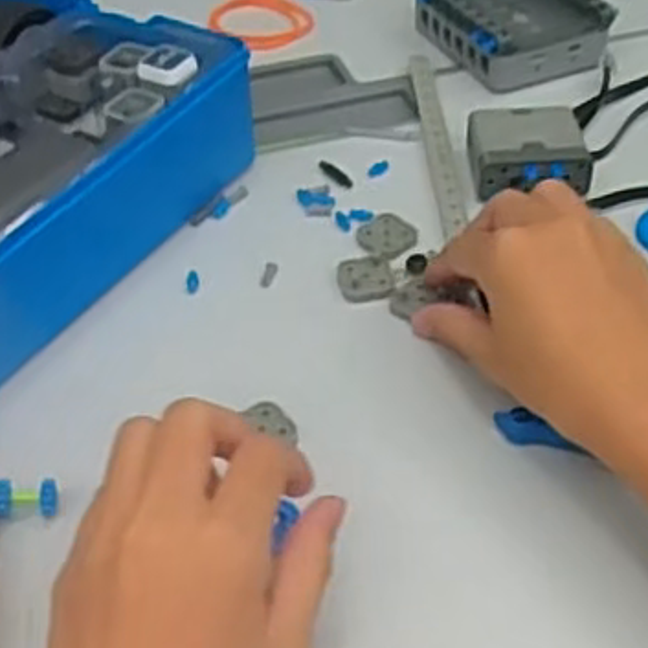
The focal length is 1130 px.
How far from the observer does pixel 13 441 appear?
0.460 m

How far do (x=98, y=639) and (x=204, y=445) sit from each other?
0.067 m

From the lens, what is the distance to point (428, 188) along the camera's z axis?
578 mm

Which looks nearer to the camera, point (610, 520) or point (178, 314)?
point (610, 520)

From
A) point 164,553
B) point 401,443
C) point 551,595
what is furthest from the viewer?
point 401,443

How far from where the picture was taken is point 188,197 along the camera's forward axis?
57.2 centimetres

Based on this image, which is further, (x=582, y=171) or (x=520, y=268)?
(x=582, y=171)

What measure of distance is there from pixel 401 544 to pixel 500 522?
39mm

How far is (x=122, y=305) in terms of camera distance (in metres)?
0.519

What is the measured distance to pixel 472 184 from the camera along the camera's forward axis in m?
0.573

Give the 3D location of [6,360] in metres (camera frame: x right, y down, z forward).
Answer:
(-0.137, 0.016, 0.486)

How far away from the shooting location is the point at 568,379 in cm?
40.9

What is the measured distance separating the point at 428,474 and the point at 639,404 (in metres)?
0.096

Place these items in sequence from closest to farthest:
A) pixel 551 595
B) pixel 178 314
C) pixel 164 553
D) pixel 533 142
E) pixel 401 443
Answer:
1. pixel 164 553
2. pixel 551 595
3. pixel 401 443
4. pixel 178 314
5. pixel 533 142

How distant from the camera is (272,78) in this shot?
0.683 metres

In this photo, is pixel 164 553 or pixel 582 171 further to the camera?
pixel 582 171

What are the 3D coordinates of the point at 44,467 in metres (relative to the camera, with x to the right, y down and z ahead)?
(-0.113, 0.058, 0.452)

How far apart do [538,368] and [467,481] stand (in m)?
0.061

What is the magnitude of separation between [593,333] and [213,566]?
172 millimetres

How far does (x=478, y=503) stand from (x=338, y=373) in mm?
89

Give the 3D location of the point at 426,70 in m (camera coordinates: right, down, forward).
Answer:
(0.059, -0.145, 0.653)

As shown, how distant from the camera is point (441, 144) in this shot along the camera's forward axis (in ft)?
1.986

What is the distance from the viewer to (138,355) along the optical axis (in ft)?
1.640
